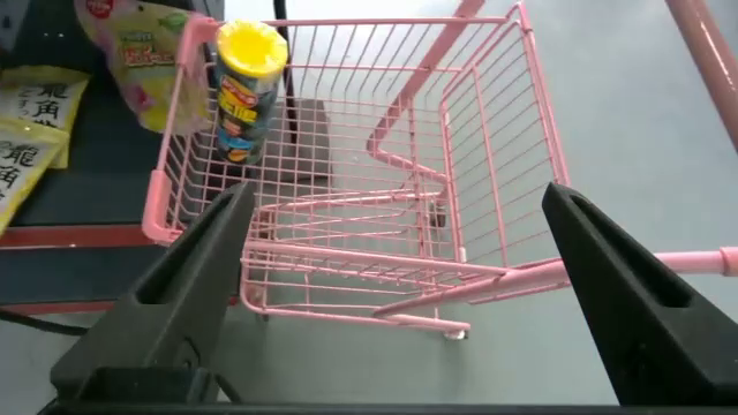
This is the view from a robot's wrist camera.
How far does the point at (542,387) lie from the point of view of this shot?
A: 112 cm B: 171 cm
=> A
Straight-line distance, the point at (400,351) to the point at (236,70)?
A: 142 cm B: 93 cm
=> B
Does the point at (581,375) lie farther from the camera than the point at (674,240)?
A: Yes B: No
=> B
At what distance from the camera does the point at (665,97) appear?
A: 162 cm B: 349 cm C: 750 cm
=> A
